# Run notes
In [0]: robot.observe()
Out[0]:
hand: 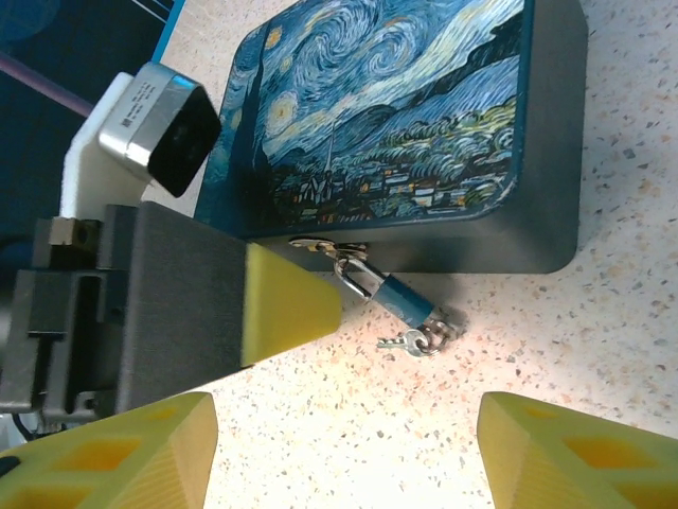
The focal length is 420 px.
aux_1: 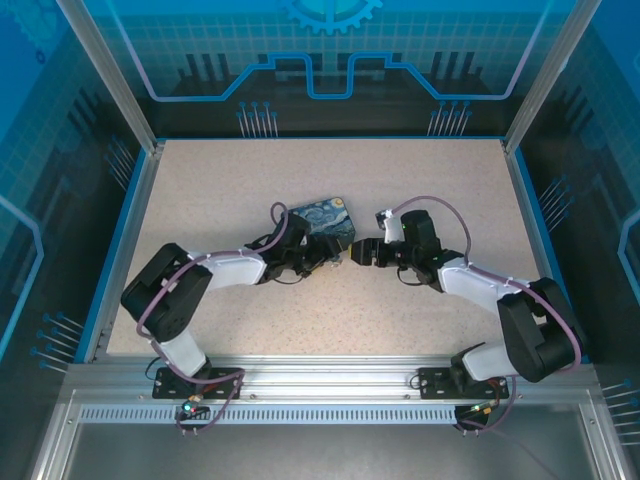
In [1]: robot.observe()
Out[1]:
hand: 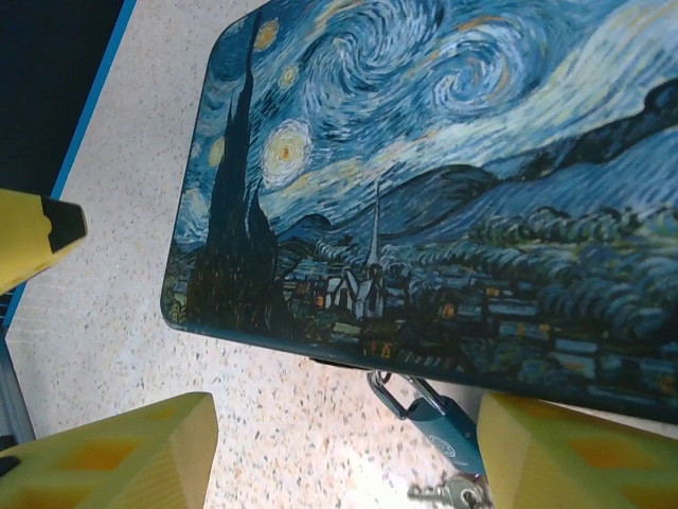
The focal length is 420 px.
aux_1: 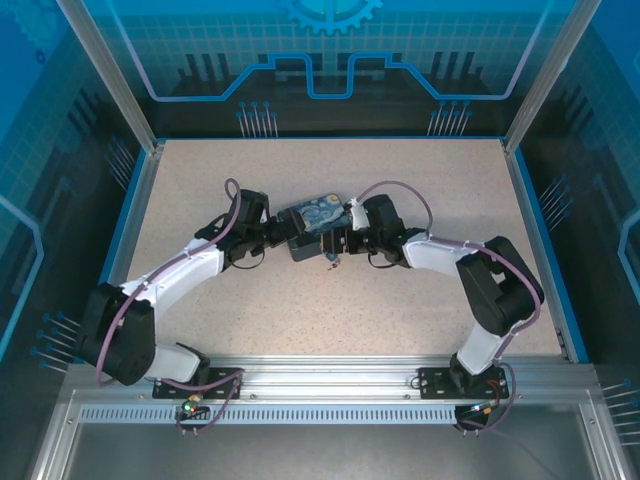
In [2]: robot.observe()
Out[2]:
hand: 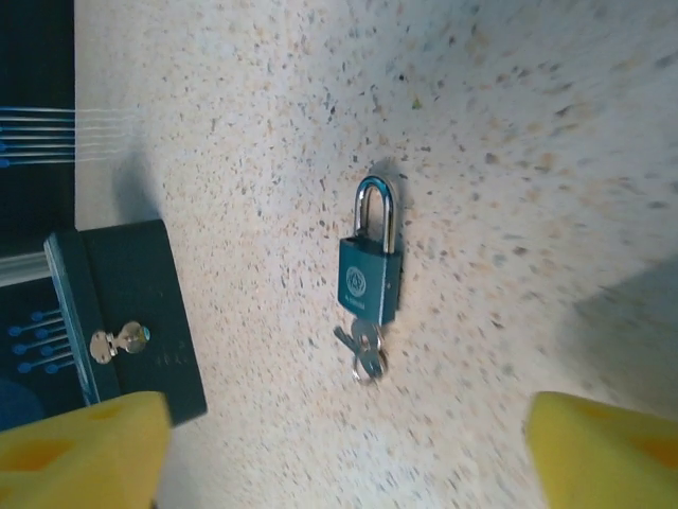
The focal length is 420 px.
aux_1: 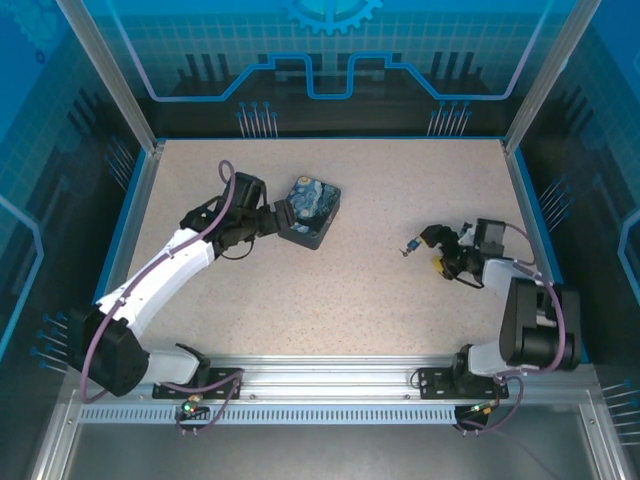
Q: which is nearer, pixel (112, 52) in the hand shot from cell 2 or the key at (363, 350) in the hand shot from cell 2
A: The key at (363, 350) in the hand shot from cell 2
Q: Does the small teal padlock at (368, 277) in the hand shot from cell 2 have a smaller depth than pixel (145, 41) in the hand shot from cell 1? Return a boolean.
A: True
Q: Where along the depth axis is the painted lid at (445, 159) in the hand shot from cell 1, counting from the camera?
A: About 0.096 m
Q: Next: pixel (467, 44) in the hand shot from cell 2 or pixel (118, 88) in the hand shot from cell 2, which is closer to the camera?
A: Pixel (467, 44) in the hand shot from cell 2
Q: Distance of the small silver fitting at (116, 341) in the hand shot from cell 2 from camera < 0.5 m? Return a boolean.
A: True
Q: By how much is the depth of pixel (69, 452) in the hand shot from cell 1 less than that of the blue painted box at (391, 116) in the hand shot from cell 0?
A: 0.079 m
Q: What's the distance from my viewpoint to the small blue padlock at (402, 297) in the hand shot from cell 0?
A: About 0.178 m
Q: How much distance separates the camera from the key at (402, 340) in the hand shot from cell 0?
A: About 0.201 m
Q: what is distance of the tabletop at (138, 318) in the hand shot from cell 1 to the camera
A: About 0.322 m
